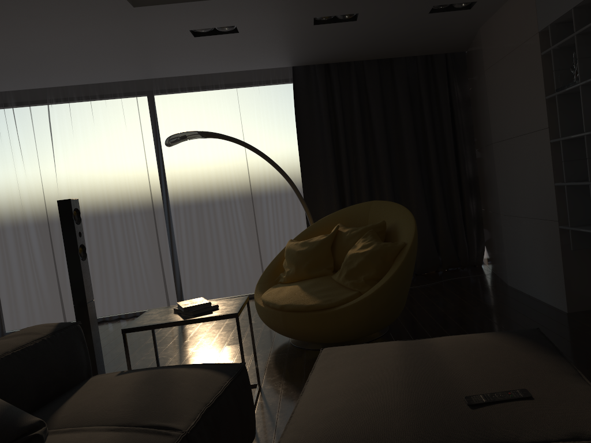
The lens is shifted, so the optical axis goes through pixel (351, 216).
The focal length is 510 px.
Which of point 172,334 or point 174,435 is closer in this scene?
point 174,435

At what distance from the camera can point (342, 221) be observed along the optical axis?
4515 millimetres

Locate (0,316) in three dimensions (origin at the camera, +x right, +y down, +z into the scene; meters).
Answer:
(-3.76, 1.08, 5.44)

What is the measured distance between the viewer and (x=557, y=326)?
355cm

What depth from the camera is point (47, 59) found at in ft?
13.8

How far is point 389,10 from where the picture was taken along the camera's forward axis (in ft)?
13.3

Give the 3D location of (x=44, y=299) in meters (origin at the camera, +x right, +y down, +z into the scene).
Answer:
(-3.33, 0.90, 5.51)

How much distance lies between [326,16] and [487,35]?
5.27ft

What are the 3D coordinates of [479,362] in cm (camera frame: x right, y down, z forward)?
(48, 54, 188)

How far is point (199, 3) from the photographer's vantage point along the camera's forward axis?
343 centimetres

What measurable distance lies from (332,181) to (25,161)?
3.30m

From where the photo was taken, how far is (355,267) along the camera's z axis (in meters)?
3.66

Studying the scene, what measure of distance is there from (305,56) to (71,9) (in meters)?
2.28

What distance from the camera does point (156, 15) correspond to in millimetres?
3540

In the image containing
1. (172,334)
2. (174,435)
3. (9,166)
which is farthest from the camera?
(9,166)

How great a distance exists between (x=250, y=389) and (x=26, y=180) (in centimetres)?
455

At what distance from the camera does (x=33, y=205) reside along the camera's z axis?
5467 mm

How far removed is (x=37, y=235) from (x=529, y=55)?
207 inches

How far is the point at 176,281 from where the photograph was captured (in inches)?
226

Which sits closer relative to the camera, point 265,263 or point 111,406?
point 111,406

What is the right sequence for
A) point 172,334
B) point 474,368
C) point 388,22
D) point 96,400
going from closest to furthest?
point 474,368 → point 96,400 → point 388,22 → point 172,334

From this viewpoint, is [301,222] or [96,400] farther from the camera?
[301,222]

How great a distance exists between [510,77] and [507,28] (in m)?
0.40
